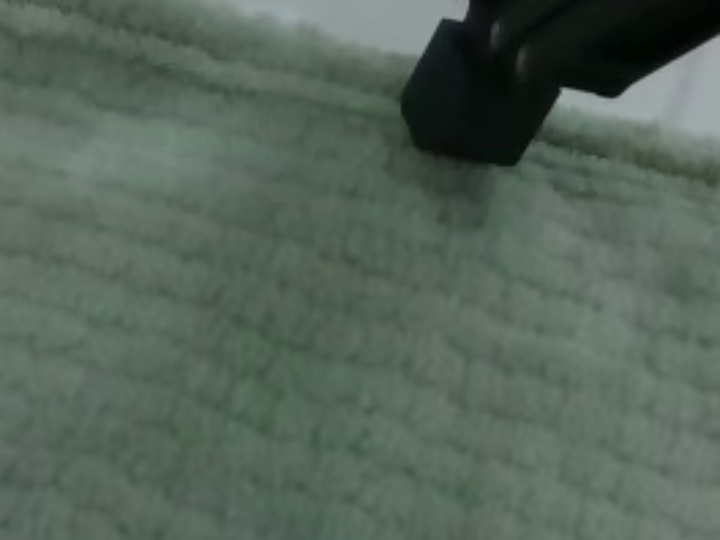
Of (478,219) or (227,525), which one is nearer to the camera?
(227,525)

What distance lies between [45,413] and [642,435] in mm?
90

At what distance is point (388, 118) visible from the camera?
0.300m

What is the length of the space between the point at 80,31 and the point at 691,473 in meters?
0.139

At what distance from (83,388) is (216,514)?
0.103 ft

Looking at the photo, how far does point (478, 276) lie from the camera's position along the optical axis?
10.85 inches

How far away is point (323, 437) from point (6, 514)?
4.9cm

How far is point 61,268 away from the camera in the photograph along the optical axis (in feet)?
0.890

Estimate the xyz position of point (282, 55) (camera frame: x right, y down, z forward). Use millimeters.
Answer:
(-14, -39, 309)

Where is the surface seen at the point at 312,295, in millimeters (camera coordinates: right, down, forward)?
(-8, 4, 271)

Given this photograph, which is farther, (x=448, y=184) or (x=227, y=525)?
(x=448, y=184)

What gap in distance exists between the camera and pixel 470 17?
10.61 inches

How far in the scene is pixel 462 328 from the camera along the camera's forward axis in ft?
0.878

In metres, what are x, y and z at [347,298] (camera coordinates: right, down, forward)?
(-0.002, 0.005, 0.271)

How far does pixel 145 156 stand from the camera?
291mm

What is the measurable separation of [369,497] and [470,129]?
6.9 centimetres

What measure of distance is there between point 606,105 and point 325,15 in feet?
0.191

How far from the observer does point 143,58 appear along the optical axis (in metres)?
0.307

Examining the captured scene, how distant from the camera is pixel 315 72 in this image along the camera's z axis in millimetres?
307

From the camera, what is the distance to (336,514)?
9.50 inches
